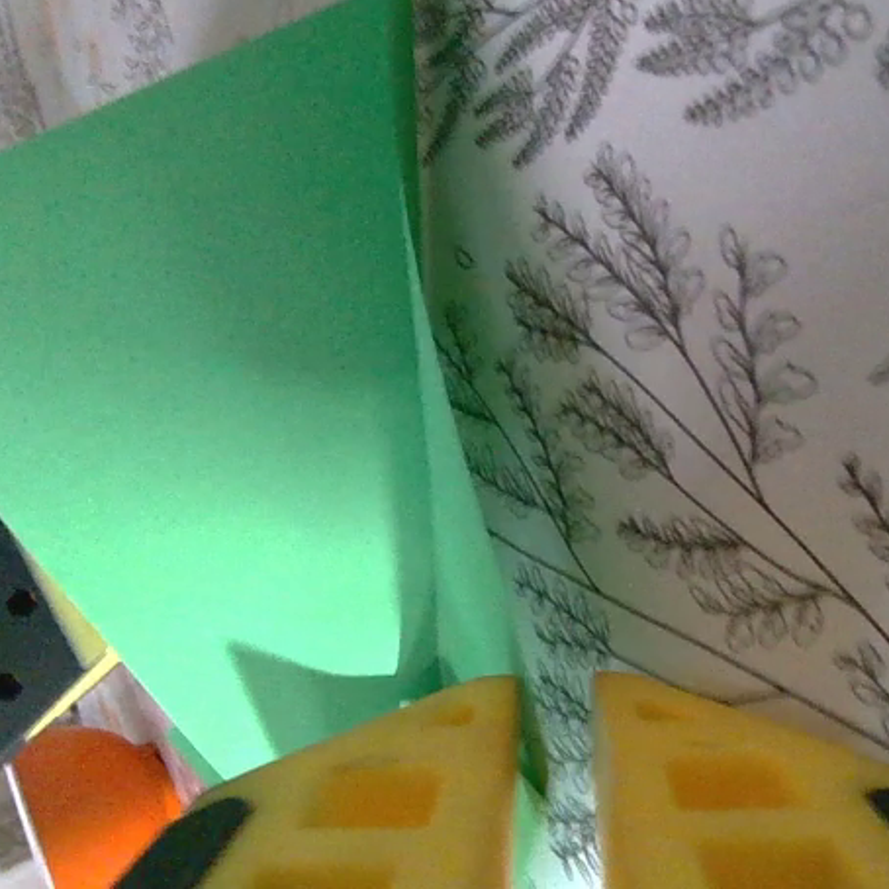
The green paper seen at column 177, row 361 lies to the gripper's left.
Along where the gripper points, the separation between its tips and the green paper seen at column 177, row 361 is three centimetres.
